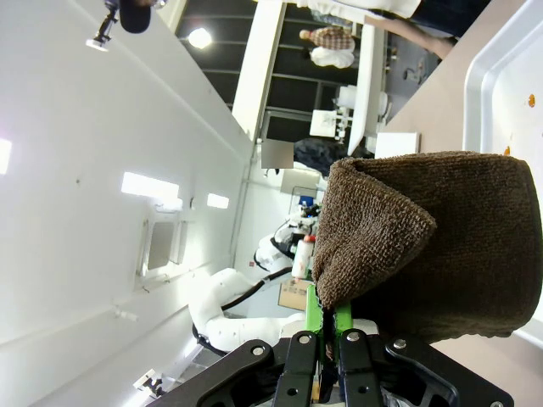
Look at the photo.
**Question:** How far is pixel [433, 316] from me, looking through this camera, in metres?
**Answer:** Around 0.119 metres

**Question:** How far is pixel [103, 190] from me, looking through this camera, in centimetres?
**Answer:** Around 214.5 centimetres

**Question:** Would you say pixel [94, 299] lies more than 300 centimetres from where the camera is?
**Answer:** Nope

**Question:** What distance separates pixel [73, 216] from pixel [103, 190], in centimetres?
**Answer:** Around 36.6 centimetres

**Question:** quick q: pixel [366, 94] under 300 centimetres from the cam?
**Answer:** Yep

